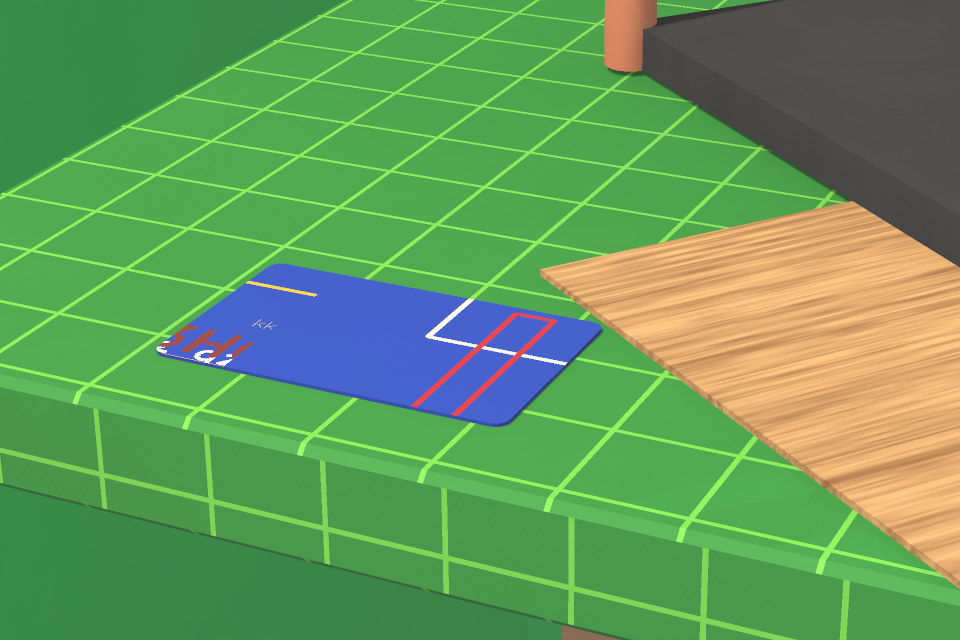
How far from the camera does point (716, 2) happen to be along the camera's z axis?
74.1 cm

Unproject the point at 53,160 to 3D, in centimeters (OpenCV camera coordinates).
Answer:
(-15.4, -5.8, 83.9)

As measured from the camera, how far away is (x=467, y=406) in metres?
0.485

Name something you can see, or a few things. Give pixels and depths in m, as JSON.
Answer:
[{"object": "card", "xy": [384, 343], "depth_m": 0.513}]

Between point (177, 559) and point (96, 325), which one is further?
point (177, 559)

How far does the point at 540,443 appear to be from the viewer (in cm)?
47.1

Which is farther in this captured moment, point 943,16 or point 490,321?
point 943,16

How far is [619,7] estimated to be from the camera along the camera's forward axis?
2.194 feet

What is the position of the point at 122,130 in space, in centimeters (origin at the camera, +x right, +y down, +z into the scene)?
(-9.9, -5.2, 64.1)

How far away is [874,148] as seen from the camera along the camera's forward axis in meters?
0.581

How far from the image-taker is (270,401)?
49.0 cm

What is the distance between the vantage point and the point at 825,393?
48.6cm

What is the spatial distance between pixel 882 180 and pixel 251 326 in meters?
0.161

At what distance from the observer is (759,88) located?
0.623 meters

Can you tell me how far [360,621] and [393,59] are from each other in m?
0.505

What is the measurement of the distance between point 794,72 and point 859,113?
0.036 m

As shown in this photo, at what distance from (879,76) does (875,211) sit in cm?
7.0

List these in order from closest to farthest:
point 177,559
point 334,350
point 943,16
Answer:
point 334,350 → point 943,16 → point 177,559
